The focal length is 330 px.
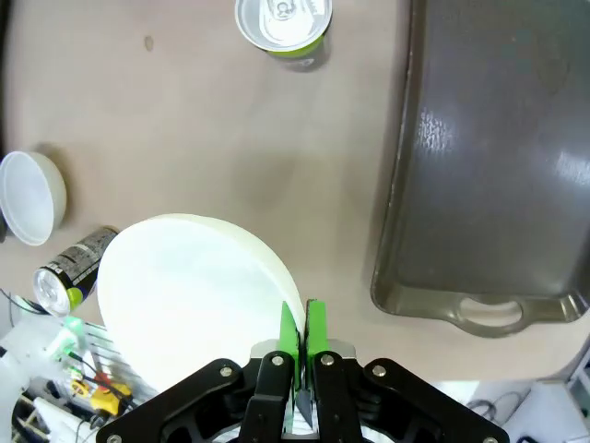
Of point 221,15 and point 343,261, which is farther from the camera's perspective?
point 343,261

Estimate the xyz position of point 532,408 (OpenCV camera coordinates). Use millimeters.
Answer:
(1357, 1045, 1410)

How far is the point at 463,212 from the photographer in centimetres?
29.0

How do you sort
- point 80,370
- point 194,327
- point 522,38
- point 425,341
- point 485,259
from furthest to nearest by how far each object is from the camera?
1. point 80,370
2. point 425,341
3. point 485,259
4. point 522,38
5. point 194,327

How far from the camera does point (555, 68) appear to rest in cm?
22.5

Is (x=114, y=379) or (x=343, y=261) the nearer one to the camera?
(x=343, y=261)

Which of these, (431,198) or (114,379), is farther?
(114,379)

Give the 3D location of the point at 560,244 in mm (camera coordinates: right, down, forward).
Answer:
(285, 17, 288)

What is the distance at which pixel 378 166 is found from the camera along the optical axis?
285 mm

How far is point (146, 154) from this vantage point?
30.3cm

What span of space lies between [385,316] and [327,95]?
0.228 meters

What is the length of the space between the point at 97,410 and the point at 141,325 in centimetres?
68.2

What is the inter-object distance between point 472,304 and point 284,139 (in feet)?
0.838

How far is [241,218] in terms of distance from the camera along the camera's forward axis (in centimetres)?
31.7

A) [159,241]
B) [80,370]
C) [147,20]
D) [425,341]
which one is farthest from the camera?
[80,370]

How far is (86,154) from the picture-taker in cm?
30.8

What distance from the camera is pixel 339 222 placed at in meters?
0.308

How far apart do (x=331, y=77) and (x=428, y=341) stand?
0.971 ft

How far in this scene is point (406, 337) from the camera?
1.146ft

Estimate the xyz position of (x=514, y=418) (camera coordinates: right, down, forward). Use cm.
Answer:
(133.7, 117.7, 153.3)

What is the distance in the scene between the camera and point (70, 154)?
309mm

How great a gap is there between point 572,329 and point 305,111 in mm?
435

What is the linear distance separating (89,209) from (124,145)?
0.310ft
